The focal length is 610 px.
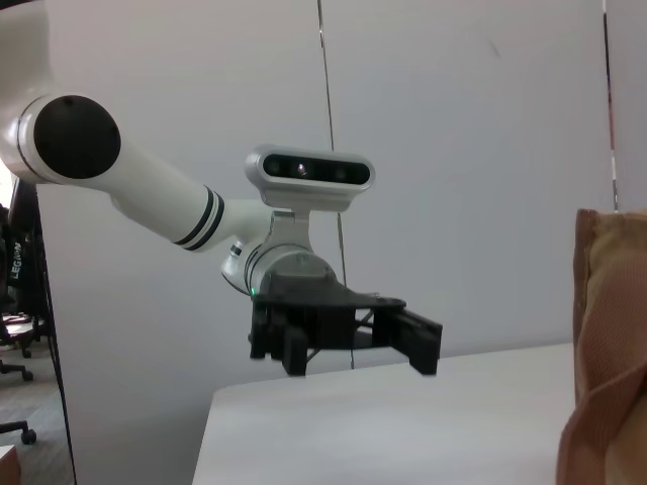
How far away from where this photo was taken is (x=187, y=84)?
2.647ft

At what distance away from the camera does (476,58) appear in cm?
84.9

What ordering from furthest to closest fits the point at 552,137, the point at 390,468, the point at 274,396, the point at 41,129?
the point at 552,137, the point at 274,396, the point at 390,468, the point at 41,129

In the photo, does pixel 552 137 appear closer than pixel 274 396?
No

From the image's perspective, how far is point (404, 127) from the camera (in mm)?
844

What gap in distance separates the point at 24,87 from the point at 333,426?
42.5cm

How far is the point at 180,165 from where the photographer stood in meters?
0.813

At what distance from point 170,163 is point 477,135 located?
422 mm

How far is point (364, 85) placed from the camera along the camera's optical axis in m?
0.834

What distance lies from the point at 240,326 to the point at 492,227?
0.381 m

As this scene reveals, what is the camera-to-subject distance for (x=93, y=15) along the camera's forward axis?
0.787m

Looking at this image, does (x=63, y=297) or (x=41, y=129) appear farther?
(x=63, y=297)

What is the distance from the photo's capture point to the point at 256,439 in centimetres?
62.9

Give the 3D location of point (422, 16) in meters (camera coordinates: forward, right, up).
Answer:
(0.837, 0.124, 0.309)

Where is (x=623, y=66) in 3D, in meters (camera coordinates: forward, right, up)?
(0.850, 0.402, 0.245)

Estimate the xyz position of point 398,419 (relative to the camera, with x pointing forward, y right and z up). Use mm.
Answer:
(644, 72, -184)

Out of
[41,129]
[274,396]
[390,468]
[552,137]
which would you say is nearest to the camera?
[41,129]

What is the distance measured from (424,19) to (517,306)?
1.382ft

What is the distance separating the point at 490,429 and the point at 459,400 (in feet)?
0.298

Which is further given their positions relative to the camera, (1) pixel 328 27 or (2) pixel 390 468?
(1) pixel 328 27

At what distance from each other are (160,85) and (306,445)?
493 mm

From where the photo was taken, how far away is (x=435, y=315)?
86.7 cm

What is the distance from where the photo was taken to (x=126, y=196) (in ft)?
1.581
